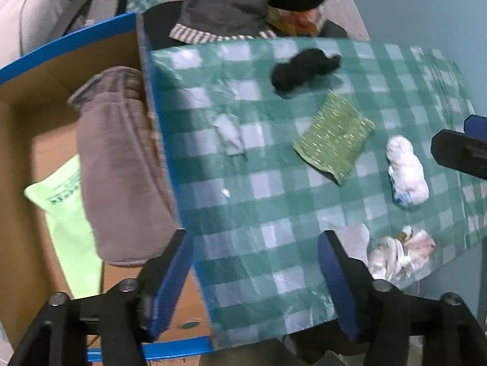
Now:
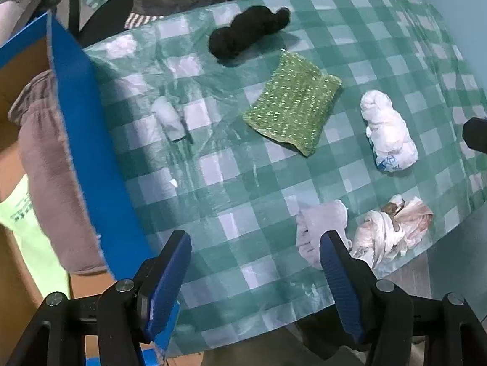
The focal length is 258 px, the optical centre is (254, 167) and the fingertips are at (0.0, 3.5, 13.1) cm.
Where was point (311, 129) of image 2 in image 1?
[347, 162]
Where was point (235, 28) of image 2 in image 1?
[295, 65]
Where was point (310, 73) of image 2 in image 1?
[350, 114]
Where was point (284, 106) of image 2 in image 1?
[327, 140]
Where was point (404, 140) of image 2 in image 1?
[419, 181]
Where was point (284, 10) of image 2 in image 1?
[337, 56]
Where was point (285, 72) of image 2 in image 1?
[330, 110]
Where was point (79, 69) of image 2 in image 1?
[154, 73]
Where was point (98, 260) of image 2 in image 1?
[146, 254]
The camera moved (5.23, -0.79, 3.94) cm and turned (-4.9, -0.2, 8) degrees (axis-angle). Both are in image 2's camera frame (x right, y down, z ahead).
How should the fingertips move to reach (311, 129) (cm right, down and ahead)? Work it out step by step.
Same point in image 1: (347, 162)
Lens distortion: too large to triangulate
Depth ≈ 26.4 cm
Right of the camera ≈ 6.0 cm
Down from the camera ≈ -4.0 cm
From the fingertips = (right, down, depth) - fingertips = (6.0, -4.0, 26.4) - (0.0, 3.5, 13.1) = (6.0, -7.5, 13.3) cm
Would closing now pinch that exact spot? no
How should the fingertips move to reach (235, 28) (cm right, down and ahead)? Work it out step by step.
Same point in image 1: (295, 65)
Lens distortion: too large to triangulate
Depth ≈ 24.8 cm
Right of the camera ≈ -2.0 cm
Down from the camera ≈ -14.9 cm
From the fingertips = (right, down, depth) - fingertips = (-2.0, -14.9, 24.8) - (0.0, 3.5, 13.1) = (-2.0, -18.4, 11.7) cm
Would closing now pinch that exact spot? no
